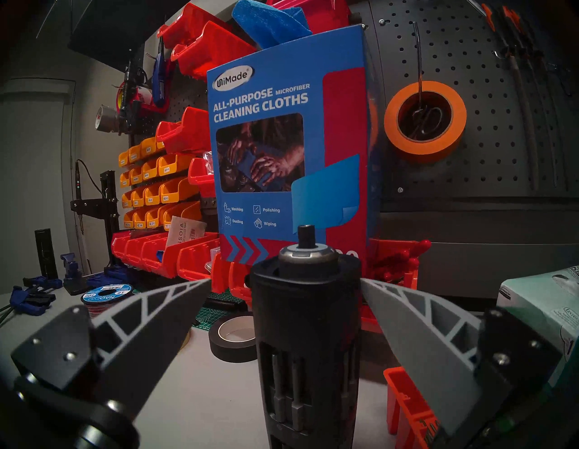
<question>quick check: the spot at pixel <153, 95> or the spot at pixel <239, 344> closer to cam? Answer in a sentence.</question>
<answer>Depth-wise, of the spot at pixel <153, 95> and the spot at pixel <239, 344>, the nearer is the spot at pixel <239, 344>.</answer>
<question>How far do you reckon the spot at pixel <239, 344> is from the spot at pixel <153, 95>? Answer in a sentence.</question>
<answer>The estimated distance from the spot at pixel <153, 95> to the spot at pixel <239, 344> is 24.0 inches.</answer>
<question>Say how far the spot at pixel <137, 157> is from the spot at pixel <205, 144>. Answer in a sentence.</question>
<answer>A string stretched from the spot at pixel <137, 157> to the spot at pixel <205, 144> would measure 15.2 inches.</answer>
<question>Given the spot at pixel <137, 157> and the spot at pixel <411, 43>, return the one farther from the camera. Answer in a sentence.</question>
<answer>In this photo, of the spot at pixel <137, 157> and the spot at pixel <411, 43>, the more distant one is the spot at pixel <137, 157>.</answer>
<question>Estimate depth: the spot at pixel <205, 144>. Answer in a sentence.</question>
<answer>The spot at pixel <205, 144> lies at roughly 17.2 inches from the camera.</answer>
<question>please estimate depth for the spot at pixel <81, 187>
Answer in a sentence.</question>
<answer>The depth of the spot at pixel <81, 187> is 63.3 inches.</answer>
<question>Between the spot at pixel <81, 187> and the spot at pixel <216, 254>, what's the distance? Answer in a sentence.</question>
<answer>The vector from the spot at pixel <81, 187> to the spot at pixel <216, 254> has a length of 82.2 inches.</answer>
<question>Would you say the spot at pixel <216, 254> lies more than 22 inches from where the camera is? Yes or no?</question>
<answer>no</answer>
